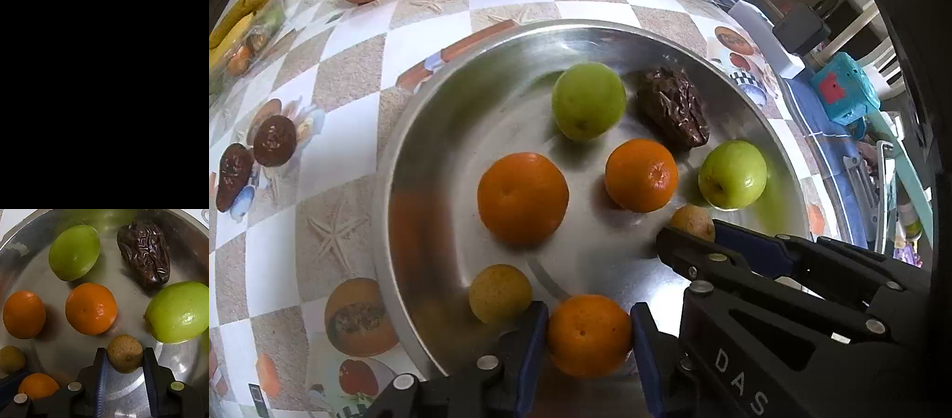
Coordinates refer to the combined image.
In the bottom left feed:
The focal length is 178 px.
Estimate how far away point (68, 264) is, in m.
0.123
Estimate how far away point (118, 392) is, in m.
0.126
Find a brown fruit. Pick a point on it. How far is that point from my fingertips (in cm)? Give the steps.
Where the fingertips would meet: pixel (124, 356), depth ≈ 12.9 cm
Brown fruit: pixel (124, 353), depth ≈ 11.0 cm
Ahead = object depth - fingertip depth = 11.0 - 12.9 = -1.9 cm
Right of the fingertips ≈ 0.0 cm
Down from the fingertips ≈ -0.7 cm
Straight-line distance = sqrt(ahead^2 + right^2 + down^2) = sqrt((-1.9)^2 + 0.0^2 + (-0.7)^2) = 2.0 cm
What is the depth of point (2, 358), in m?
0.117
